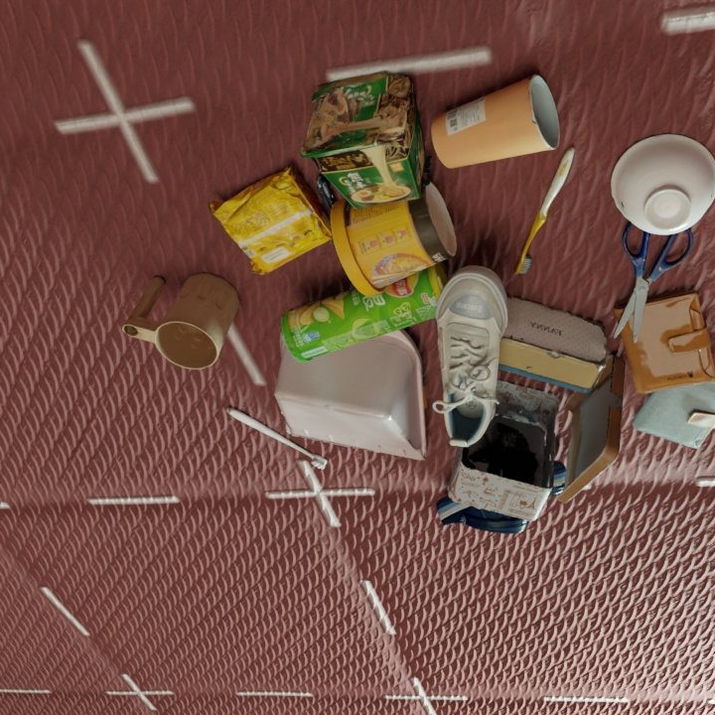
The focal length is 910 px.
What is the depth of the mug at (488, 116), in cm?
96.9
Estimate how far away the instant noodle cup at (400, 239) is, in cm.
106.0
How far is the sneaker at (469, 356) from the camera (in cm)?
109.0
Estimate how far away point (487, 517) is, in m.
1.32
